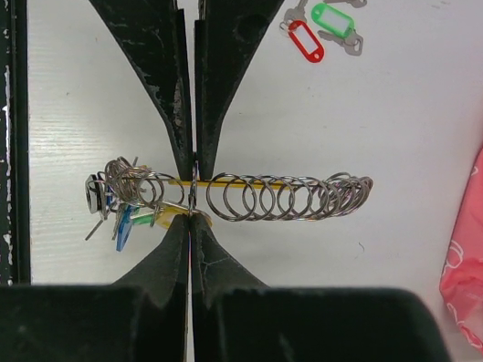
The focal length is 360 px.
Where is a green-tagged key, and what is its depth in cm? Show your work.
Location: (326, 15)
Edge pixels: (312, 8), (353, 31)
Size in pixels = √((353 - 312)² + (31 - 8)²) = 47 px
True size ≈ 5.0 cm
Depth = focal length · true size / size in pixels = 360 · 5.0 / 47 = 38.3 cm
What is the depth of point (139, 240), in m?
0.308
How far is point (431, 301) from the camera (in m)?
0.357
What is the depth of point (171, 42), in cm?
8.8
